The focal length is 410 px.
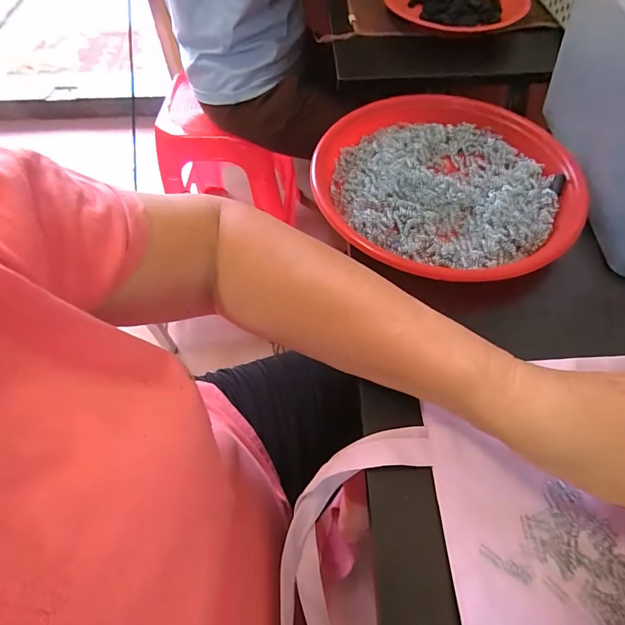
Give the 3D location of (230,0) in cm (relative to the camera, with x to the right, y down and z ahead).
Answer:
(-14.2, -54.3, 69.5)

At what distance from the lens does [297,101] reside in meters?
0.822

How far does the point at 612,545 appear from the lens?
23.7 cm

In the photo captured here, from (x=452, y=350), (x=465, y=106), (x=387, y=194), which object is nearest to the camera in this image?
(x=452, y=350)

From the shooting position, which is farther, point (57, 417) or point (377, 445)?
point (377, 445)

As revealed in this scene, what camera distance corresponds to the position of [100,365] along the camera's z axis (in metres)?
0.196

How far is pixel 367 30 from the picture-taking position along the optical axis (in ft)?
1.848

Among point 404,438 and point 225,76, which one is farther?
point 225,76

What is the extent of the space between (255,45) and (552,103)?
56.3cm

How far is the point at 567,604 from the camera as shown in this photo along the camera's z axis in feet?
0.733

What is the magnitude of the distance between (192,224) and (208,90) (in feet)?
2.294

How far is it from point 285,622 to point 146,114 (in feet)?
6.341

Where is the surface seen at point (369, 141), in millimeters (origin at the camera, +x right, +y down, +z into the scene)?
(60, -179, 421)

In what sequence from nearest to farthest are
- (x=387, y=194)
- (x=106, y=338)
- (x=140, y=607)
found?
1. (x=140, y=607)
2. (x=106, y=338)
3. (x=387, y=194)

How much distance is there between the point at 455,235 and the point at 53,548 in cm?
34.0

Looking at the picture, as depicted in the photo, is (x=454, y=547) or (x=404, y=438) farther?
(x=404, y=438)

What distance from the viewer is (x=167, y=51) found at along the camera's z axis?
1573 mm

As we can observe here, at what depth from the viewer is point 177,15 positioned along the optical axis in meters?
0.747

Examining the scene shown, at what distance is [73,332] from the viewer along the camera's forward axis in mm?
180

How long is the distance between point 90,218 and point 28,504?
13.2 cm

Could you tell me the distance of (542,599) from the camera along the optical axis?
22.5 cm

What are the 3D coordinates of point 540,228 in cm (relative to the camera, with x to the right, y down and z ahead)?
(19.8, -7.3, 35.3)

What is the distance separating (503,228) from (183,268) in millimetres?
270
